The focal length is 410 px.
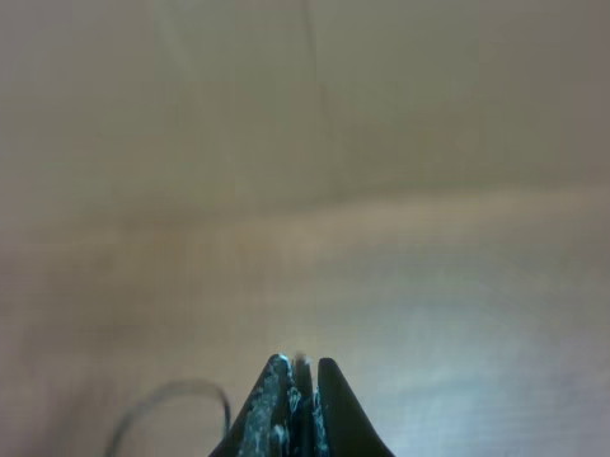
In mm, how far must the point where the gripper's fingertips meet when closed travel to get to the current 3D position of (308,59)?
390

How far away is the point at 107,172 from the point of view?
22.84 inches

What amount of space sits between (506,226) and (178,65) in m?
0.44

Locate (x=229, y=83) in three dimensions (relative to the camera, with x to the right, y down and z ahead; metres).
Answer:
(-0.083, -0.160, 0.453)

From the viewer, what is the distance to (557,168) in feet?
1.76

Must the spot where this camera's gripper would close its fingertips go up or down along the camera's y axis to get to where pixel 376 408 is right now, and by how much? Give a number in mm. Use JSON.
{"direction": "down", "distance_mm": 160}

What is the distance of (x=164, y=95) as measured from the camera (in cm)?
46.9

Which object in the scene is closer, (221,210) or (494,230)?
(494,230)

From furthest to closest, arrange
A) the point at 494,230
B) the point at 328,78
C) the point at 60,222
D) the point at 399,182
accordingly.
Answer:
the point at 60,222
the point at 399,182
the point at 494,230
the point at 328,78

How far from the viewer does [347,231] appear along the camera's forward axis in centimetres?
57.6

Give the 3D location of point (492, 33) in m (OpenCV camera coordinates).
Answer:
(0.181, -0.189, 0.391)

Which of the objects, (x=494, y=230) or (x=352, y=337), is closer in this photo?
(x=352, y=337)

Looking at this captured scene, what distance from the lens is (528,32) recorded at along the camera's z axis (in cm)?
38.8

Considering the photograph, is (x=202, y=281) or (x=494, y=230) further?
(x=202, y=281)

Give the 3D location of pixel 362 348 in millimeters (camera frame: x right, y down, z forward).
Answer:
(68, 141, 483)

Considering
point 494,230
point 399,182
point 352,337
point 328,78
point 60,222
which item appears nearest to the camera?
point 328,78

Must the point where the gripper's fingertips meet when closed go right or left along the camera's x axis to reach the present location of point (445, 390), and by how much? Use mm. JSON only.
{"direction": "right", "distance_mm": 149}

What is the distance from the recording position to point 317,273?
1.810ft

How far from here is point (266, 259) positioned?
58.2 cm

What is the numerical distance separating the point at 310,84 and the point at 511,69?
0.693ft

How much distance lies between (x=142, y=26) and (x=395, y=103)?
275 mm

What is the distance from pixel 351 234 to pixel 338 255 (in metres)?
0.04

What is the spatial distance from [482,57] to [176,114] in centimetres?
34.5

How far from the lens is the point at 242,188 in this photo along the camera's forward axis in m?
0.60

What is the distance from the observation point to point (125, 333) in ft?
1.87

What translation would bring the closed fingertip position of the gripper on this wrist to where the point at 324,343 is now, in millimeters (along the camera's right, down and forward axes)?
(22, 104, 401)

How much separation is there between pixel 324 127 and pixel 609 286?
37.3 cm
